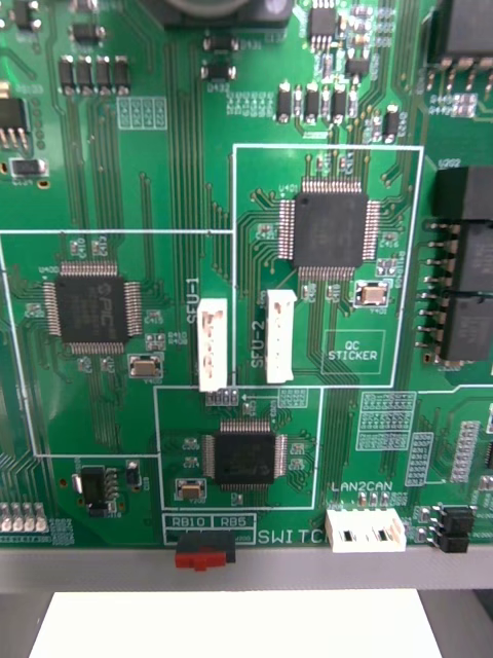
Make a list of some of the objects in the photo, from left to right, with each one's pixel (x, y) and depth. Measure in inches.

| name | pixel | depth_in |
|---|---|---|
| green circuit board | [247, 287] | 2.3 |
| gray metal bar | [316, 568] | 2.9 |

